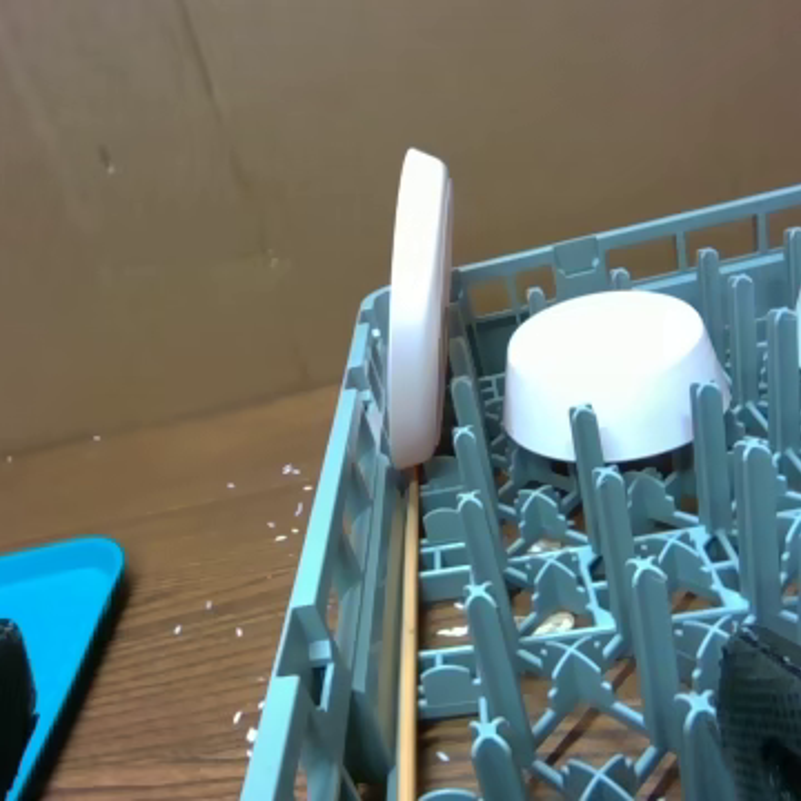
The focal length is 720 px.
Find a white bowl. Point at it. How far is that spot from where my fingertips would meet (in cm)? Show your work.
Where the fingertips would meet: at (370, 662), depth ≈ 9.5 cm
White bowl: at (612, 352), depth ≈ 34.5 cm
Ahead = object depth - fingertip depth = 34.5 - 9.5 = 25.0 cm
Right of the fingertips ≈ 11.6 cm
Down from the fingertips ≈ -5.6 cm
Total distance = sqrt(ahead^2 + right^2 + down^2) = sqrt(25.0^2 + 11.6^2 + (-5.6)^2) = 28.1 cm
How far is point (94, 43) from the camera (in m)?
0.529
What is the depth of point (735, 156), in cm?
53.0
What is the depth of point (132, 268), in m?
0.610
